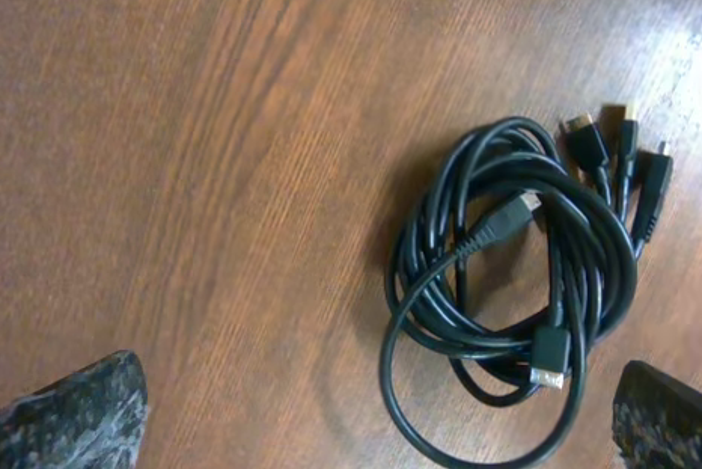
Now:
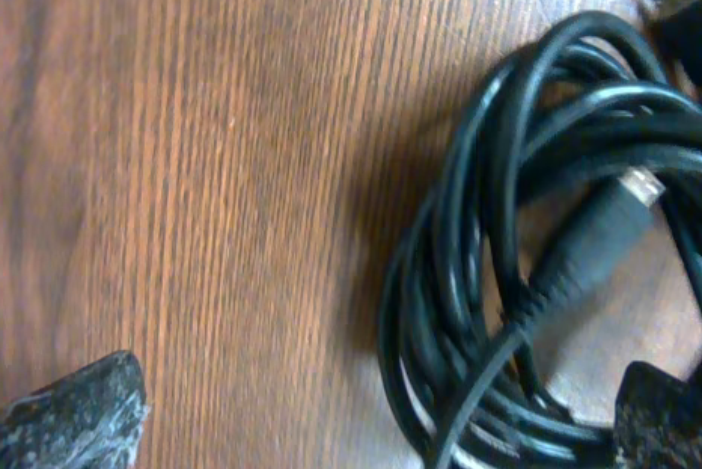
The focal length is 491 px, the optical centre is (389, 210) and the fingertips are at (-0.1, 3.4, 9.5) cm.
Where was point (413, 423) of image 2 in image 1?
[394, 298]
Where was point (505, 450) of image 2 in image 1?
[442, 313]
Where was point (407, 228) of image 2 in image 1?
[416, 200]
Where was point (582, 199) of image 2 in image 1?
[500, 200]
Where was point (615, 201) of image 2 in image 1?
[514, 202]
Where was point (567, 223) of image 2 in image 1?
[490, 209]
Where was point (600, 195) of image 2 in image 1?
[508, 198]
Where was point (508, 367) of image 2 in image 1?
[451, 277]
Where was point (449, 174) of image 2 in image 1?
[439, 174]
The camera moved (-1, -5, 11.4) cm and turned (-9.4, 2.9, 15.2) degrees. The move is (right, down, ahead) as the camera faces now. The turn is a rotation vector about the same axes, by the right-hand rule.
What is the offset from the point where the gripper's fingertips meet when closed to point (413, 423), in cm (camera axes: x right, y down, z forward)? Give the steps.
Match in image 1: (394, 298)
Lens distortion: small
Without the rotation = (394, 298) rotated by (9.4, -2.9, -15.2) degrees = (381, 216)
Parallax in y = 216 - 423 = -207 px
Pixels from centre = 216 - 210 = 6 px
Depth = (focal length * move down - pixels from centre * move ahead) / parallax = (491 * (-5) - 6 * 11.4) / (-207) = (-2455 - 68.4) / (-207) = -2523.4 / (-207) = 12.2 cm
Right of the camera = (x - centre x) * depth / focal length = (413 - 389) * 12.2 / 491 = 0.6 cm
Down from the camera = (y - centre y) * depth / focal length = (423 - 210) * 12.2 / 491 = 5.3 cm
From the fingertips = (right, down, depth) - fingertips = (0.6, 5.3, 12.2) - (-0.1, 3.4, 9.5) = (0.7, 1.9, 2.7) cm
Would the fingertips close on that exact spot? no
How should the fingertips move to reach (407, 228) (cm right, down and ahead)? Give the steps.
Match in image 1: (416, 200)
Lens distortion: small
Without the rotation = (416, 200) rotated by (9.4, -2.9, -15.2) degrees = (377, 116)
Parallax in y = 116 - 228 = -112 px
Pixels from centre = 116 - 210 = -94 px
Depth = (focal length * move down - pixels from centre * move ahead) / parallax = (491 * (-5) - (-94) * 11.4) / (-112) = (-2455 - (-1071.6)) / (-112) = -1383.4 / (-112) = 12.4 cm
Right of the camera = (x - centre x) * depth / focal length = (407 - 389) * 12.4 / 491 = 0.5 cm
Down from the camera = (y - centre y) * depth / focal length = (228 - 210) * 12.4 / 491 = 0.5 cm
From the fingertips = (right, down, depth) - fingertips = (0.5, 0.5, 12.4) - (-0.1, 3.4, 9.5) = (0.6, -2.9, 2.9) cm
Would the fingertips close on that exact spot? no
